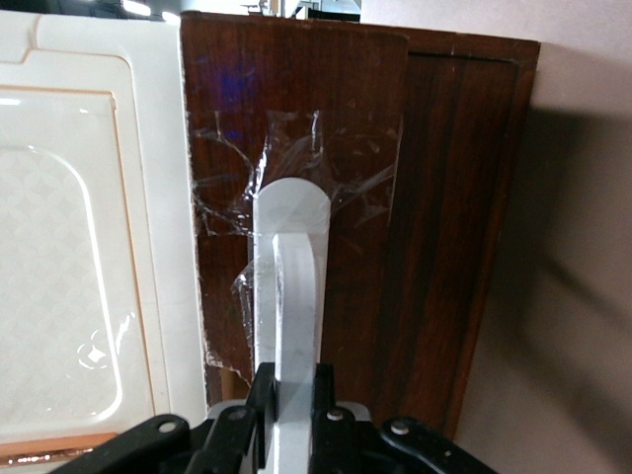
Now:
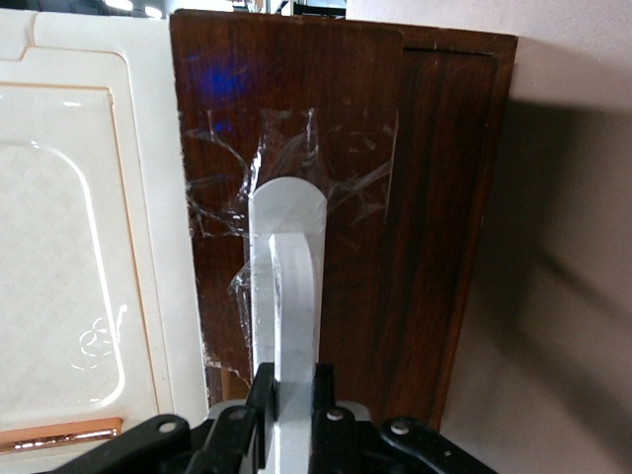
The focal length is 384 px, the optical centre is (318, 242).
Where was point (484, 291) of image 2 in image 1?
[501, 310]
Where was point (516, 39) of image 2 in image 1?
[539, 44]
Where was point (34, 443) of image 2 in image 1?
[29, 458]
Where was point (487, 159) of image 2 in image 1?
[506, 171]
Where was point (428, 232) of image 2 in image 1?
[441, 246]
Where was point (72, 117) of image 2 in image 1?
[74, 121]
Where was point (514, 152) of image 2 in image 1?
[536, 164]
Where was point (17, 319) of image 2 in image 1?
[13, 329]
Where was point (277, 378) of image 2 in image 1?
moved
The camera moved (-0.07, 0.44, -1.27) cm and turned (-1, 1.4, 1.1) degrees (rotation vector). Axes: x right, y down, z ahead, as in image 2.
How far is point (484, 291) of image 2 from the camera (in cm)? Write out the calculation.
In image 1: (501, 310)
Lens distortion: small
Corrected for the turn = (501, 310) rotated by (1, -1.4, -1.1) degrees = (490, 299)
Disparity in y = 299 − 291 = 8 px, too small to triangulate
Depth by eye ≈ 29.0 cm
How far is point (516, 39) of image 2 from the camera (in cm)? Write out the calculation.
In image 1: (539, 44)
Lens distortion: small
Corrected for the turn = (539, 44) rotated by (1, -1.4, -1.1) degrees = (525, 34)
Disparity in x = 525 − 516 = 9 px, too small to triangulate
Depth by eye ≈ 24.2 cm
